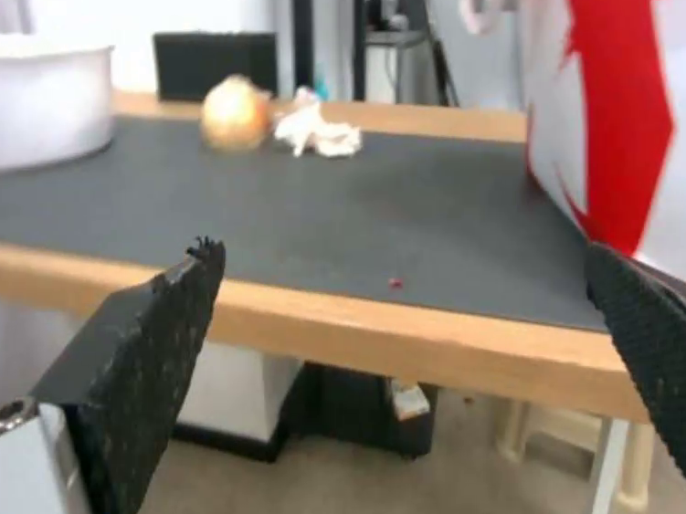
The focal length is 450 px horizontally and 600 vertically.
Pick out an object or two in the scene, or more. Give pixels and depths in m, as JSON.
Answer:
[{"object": "white-and-red takeout bag", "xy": [665, 92], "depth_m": 0.208}, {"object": "crumpled white tissue", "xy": [317, 134], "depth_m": 0.544}]

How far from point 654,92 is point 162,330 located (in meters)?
0.239

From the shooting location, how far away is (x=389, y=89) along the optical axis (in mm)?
2037

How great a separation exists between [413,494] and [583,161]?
3.246ft

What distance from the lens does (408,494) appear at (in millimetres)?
1127

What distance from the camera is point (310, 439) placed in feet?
4.182

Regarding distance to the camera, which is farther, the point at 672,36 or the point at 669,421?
the point at 672,36

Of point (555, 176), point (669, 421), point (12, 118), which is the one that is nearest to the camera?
point (669, 421)

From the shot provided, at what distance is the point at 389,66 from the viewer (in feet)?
6.533

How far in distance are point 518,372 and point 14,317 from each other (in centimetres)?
150.9

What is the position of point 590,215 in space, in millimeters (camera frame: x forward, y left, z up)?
(279, -162, 20)

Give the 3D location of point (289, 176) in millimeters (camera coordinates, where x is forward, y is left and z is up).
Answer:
(479, 56, 65)

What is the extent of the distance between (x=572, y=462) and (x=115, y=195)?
4.022 ft

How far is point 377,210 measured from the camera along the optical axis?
39.7 centimetres

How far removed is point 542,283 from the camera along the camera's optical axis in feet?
0.936

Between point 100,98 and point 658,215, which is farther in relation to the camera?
point 100,98

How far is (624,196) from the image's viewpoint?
24.1 cm

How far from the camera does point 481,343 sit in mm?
241
